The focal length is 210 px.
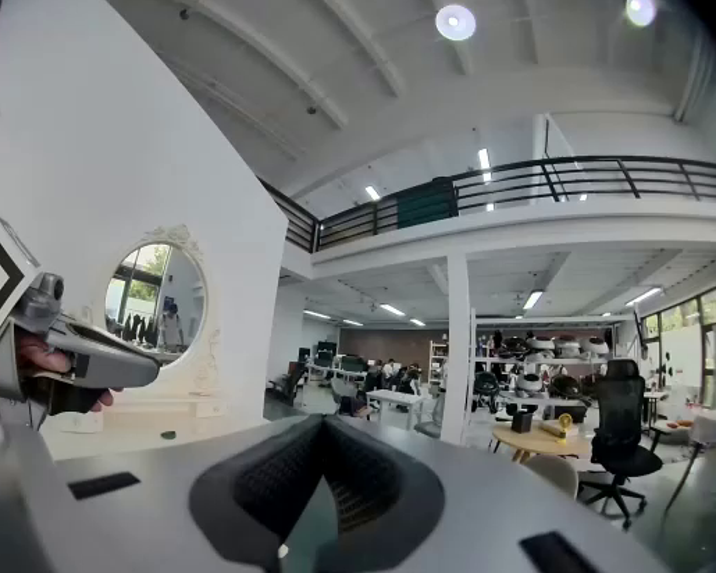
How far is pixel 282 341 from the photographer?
14.299ft

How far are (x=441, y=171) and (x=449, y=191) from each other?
235.3 cm

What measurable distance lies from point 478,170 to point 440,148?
1.970m

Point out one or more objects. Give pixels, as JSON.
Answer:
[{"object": "vanity", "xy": [138, 427]}]

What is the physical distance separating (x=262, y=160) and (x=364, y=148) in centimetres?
259.5

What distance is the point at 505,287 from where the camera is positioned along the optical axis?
3.537 meters

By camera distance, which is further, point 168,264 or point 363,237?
point 363,237

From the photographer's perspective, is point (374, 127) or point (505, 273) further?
point (374, 127)

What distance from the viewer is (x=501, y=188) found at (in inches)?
106.38

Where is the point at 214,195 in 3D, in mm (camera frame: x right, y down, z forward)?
(-742, -512, 934)

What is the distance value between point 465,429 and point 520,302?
3241mm

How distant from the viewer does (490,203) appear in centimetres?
263.0

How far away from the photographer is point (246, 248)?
1117mm

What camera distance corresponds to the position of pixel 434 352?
18.141 feet

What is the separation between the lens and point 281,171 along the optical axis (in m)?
5.127

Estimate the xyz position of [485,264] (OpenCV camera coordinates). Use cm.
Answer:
(194.9, -35.7, 303.4)

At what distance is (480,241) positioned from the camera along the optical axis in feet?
7.794

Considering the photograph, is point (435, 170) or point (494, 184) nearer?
point (494, 184)
